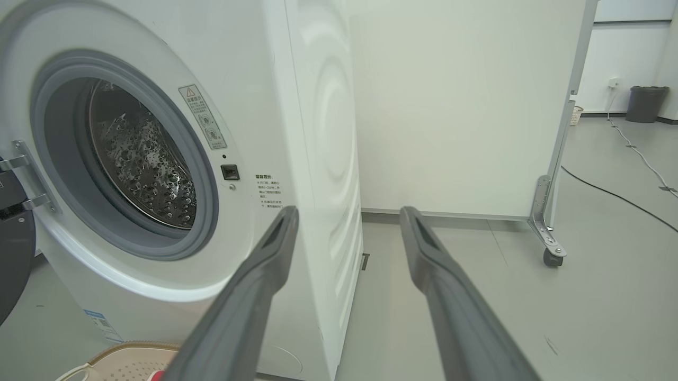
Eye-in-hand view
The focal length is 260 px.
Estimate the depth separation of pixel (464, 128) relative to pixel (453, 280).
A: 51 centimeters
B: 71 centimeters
B
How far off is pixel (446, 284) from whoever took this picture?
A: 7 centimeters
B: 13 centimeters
A
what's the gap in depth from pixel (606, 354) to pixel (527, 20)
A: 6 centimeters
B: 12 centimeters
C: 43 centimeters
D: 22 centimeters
B
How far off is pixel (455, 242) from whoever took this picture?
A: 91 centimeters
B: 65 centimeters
A
